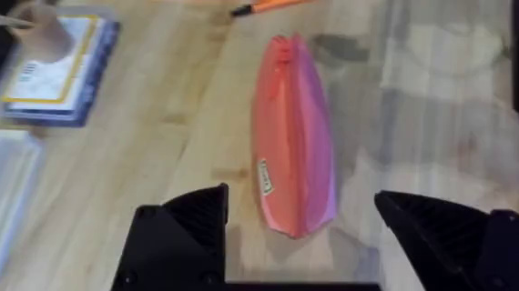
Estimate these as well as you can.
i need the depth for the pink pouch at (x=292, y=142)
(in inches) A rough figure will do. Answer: 12 inches.
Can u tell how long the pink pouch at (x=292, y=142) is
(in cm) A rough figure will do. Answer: 22 centimetres.
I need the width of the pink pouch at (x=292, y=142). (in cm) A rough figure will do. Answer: 8 centimetres.
